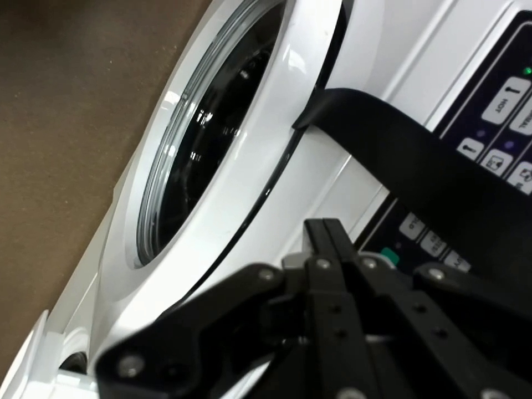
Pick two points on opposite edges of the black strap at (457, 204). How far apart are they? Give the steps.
True size: about 3.6 cm
Opposite edges: (438, 234), (481, 168)
Size in the image = sqrt((481 - 438)^2 + (234 - 168)^2) = 79 px
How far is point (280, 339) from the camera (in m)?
0.124
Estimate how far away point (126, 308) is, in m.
0.415
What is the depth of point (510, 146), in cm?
18.7
